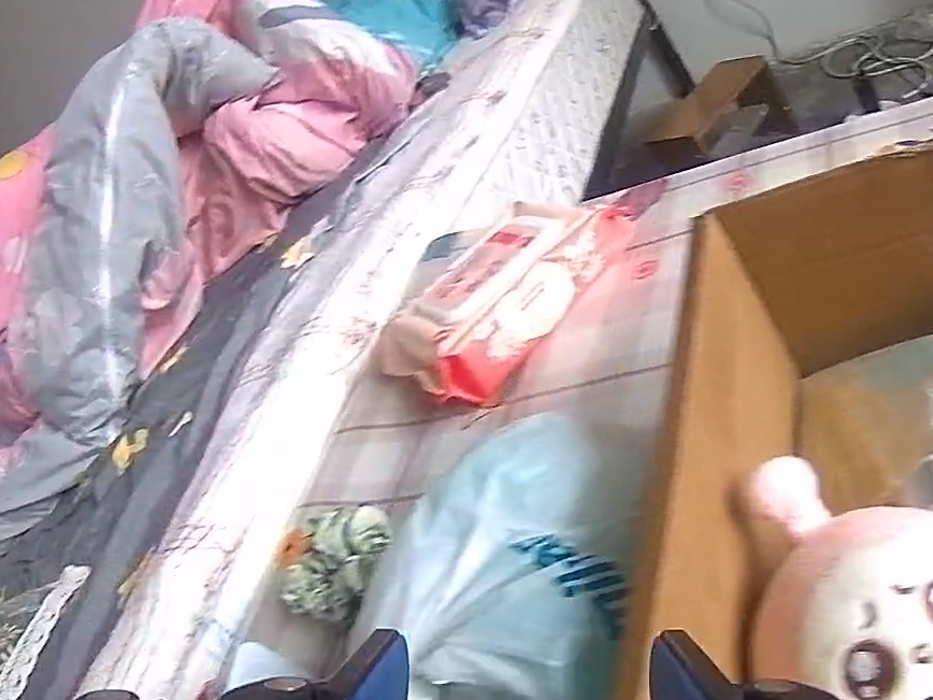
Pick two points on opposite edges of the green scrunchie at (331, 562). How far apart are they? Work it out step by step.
Real span ≈ 8.0 cm
Edges: (303, 618), (353, 507)
Span in pixels = √((353 - 303)² + (618 - 507)²) = 122 px
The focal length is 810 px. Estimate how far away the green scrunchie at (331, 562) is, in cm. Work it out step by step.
Distance from the camera = focal length · real span / span in pixels = 810 · 8.0 / 122 = 53.1 cm
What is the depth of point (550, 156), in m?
1.135
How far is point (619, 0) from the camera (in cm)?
155.9
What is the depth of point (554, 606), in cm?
27.0
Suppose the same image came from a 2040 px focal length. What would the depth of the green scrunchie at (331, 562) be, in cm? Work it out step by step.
Distance from the camera = focal length · real span / span in pixels = 2040 · 8.0 / 122 = 133.8 cm
